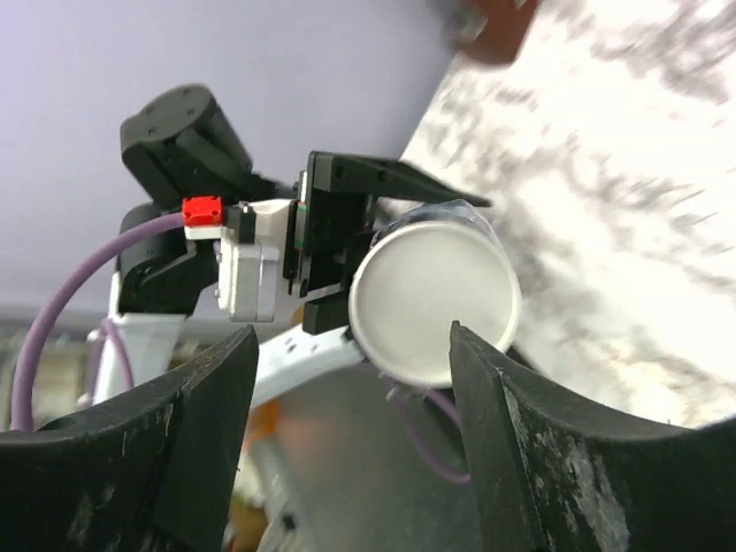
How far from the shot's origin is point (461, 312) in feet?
0.585

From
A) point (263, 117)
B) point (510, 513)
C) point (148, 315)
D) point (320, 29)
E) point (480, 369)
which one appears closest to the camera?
point (510, 513)

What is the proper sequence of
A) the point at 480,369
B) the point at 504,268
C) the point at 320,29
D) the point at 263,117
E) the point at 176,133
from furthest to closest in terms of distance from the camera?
the point at 263,117 > the point at 320,29 > the point at 176,133 > the point at 504,268 > the point at 480,369

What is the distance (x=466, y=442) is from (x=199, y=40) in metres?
0.577

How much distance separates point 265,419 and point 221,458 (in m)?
0.825

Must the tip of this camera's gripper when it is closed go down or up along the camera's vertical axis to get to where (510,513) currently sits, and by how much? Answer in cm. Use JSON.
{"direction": "down", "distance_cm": 2.6}

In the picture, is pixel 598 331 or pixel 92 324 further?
pixel 92 324

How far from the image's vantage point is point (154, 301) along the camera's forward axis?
0.335m

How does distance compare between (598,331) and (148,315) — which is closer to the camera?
(148,315)

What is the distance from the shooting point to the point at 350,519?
0.680 metres

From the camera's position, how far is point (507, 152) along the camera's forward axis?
551 mm

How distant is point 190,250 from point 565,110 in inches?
16.56

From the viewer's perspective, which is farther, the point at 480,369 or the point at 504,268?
the point at 504,268

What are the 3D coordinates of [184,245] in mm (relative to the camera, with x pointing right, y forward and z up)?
(-138, 333, 24)

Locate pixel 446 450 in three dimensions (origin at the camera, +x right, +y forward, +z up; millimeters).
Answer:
(94, 557, -213)

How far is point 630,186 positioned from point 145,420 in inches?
18.51

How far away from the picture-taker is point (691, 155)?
0.393 meters

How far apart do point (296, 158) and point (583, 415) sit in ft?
2.158

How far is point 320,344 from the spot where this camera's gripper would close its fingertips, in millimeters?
354

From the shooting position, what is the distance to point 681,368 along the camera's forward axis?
0.377 m

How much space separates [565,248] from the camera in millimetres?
475

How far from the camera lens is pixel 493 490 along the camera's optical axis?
0.098 m

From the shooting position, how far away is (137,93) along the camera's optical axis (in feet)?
1.760

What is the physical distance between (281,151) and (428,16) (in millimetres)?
285

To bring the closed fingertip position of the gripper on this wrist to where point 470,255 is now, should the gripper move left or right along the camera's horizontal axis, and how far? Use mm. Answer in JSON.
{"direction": "right", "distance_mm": 44}

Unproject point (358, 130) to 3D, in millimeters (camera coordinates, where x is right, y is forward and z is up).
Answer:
(-20, 699, 229)

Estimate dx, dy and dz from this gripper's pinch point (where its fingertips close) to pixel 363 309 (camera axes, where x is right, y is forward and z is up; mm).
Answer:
(3, 33, 7)
